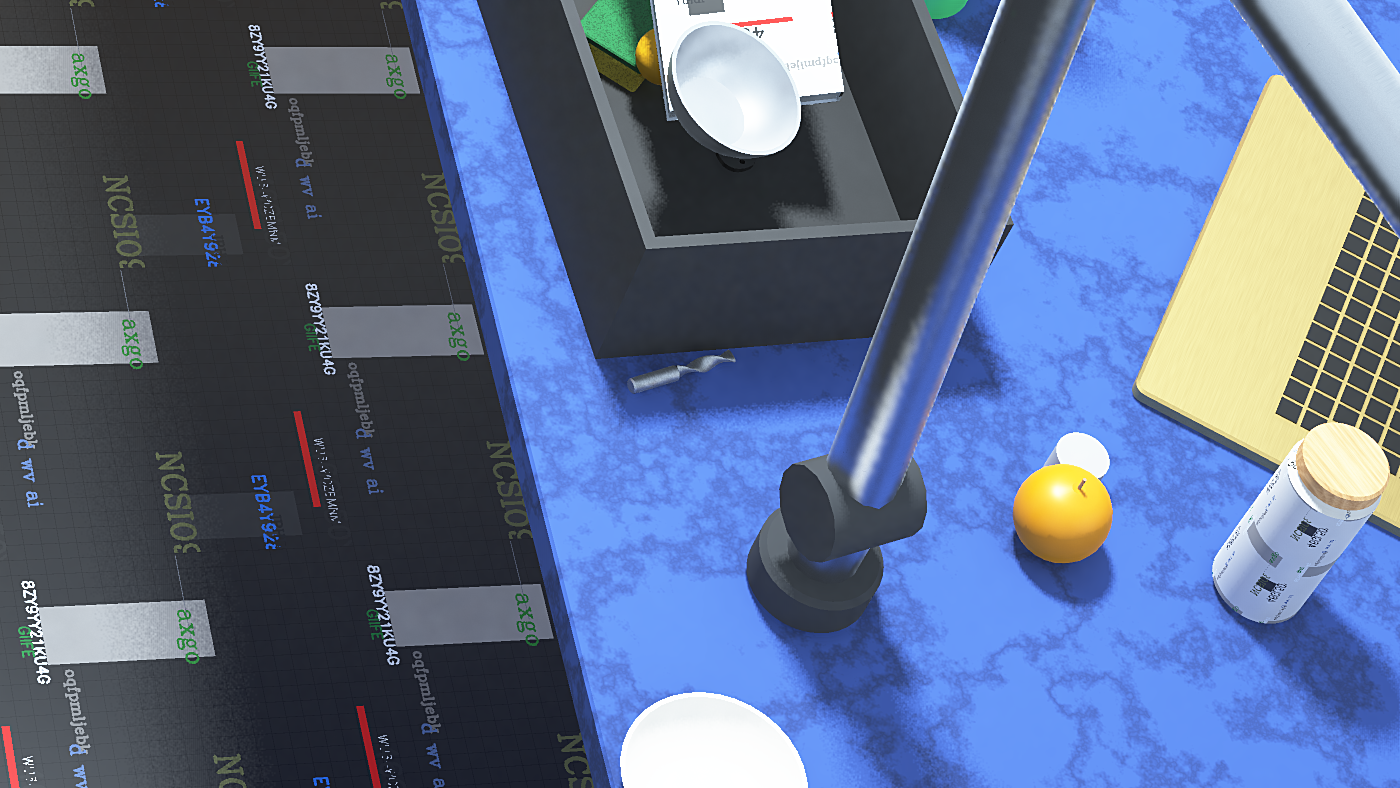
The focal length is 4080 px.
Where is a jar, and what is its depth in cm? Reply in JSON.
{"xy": [1301, 523], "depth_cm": 259.0}
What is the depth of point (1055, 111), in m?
2.896
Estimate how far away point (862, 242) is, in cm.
262.2
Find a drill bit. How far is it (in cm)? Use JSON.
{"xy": [676, 372], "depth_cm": 264.7}
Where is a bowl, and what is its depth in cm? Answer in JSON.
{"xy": [732, 91], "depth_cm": 270.4}
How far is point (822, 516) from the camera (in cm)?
248.9
